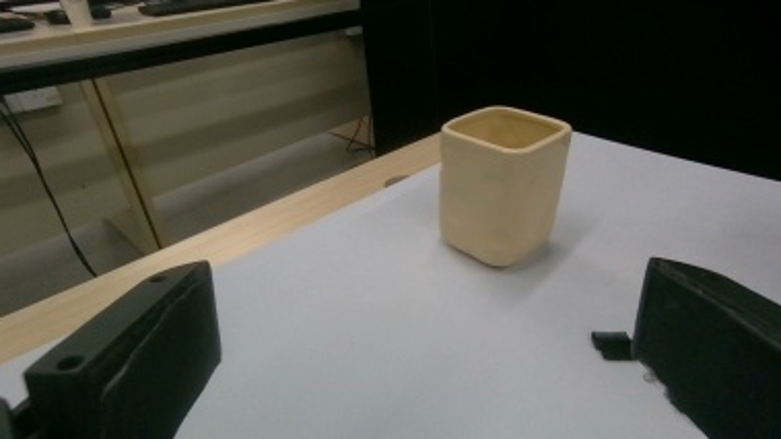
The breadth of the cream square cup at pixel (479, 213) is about 97 mm.
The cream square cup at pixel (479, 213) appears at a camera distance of 356 mm.
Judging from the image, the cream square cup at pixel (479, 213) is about 136 mm long.
